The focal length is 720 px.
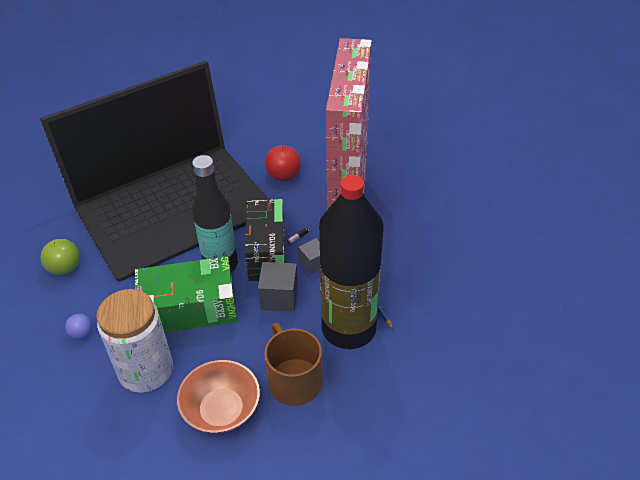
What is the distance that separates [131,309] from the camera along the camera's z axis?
0.989 m

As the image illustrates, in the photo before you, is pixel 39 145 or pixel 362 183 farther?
pixel 39 145

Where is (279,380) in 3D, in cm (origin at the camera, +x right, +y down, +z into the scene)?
(-5.7, 19.8, 101.1)

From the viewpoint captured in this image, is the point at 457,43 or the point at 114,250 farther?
the point at 457,43

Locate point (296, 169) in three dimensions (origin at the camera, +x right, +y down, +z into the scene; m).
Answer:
(-0.045, -0.134, 1.361)

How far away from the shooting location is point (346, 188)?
36.03 inches

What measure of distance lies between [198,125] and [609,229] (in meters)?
0.786

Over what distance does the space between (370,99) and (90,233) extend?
2.173ft

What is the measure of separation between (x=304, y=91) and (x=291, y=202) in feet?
1.165

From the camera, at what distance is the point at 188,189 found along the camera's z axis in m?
1.358

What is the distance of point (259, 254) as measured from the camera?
1.168 metres

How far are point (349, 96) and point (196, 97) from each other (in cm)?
40.1

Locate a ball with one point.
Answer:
(78,326)

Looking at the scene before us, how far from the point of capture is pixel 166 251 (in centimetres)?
125.1

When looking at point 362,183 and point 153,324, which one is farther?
point 153,324

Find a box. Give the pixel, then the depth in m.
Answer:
[190, 293], 1.116 m

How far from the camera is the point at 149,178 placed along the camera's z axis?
1382 millimetres

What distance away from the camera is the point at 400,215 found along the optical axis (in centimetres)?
131.9

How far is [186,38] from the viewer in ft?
5.734
